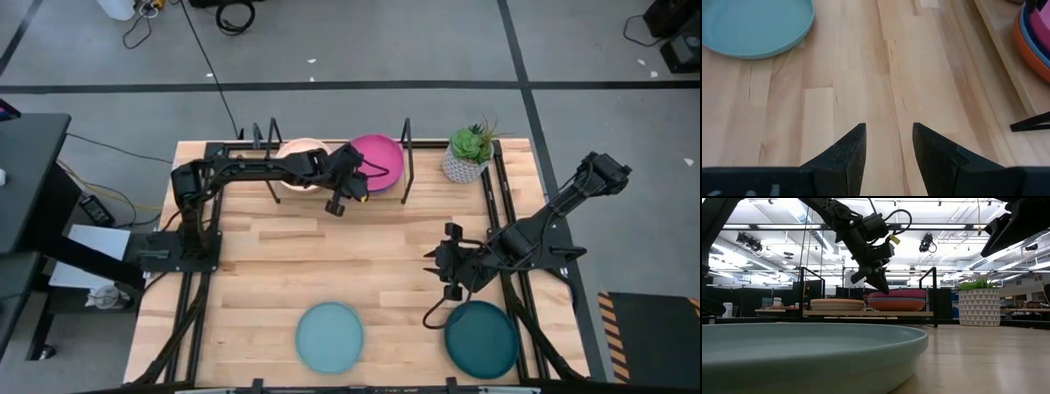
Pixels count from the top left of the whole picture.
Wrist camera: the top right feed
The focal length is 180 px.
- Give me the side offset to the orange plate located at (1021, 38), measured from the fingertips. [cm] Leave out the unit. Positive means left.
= -20.1
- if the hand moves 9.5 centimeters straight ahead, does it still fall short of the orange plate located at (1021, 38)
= yep
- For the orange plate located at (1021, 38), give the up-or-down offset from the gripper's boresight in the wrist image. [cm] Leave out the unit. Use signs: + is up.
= 4.9
